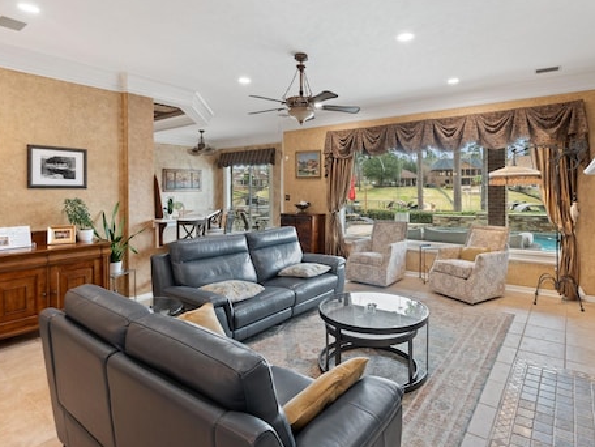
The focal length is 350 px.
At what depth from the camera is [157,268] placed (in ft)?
11.1

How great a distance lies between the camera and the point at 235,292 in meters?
3.23

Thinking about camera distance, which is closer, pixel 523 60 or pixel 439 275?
pixel 523 60

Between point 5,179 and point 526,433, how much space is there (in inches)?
194

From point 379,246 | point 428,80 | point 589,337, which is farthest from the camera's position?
point 379,246

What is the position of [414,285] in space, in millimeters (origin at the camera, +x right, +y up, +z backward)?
(1753, -910, -5133)

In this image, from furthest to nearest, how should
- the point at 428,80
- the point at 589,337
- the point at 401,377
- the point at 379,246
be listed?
the point at 379,246
the point at 428,80
the point at 589,337
the point at 401,377

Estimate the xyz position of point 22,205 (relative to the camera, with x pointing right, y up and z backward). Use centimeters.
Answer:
(-288, 20, -387)

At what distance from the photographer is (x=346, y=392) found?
1.41 m

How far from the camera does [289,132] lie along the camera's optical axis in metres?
7.02

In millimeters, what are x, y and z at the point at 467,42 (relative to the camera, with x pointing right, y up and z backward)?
(1684, 1780, -3263)

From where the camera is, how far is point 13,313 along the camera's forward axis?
3392 millimetres

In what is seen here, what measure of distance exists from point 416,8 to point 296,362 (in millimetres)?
3002

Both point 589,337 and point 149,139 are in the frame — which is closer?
point 589,337

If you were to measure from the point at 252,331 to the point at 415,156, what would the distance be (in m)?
4.07

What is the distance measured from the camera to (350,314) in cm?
284

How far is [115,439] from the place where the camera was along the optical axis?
4.55ft

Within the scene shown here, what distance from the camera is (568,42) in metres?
3.22

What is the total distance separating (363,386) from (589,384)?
7.08 feet

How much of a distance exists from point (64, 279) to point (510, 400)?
13.3ft

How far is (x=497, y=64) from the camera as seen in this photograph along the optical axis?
3809 millimetres

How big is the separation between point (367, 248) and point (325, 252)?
3.07ft

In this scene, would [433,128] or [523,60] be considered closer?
[523,60]
